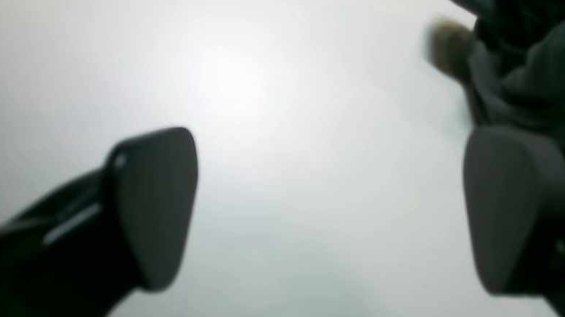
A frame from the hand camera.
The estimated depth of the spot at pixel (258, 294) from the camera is 18.2 cm.
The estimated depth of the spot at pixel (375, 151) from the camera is 21.5 cm.
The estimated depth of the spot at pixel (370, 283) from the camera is 18.6 cm.
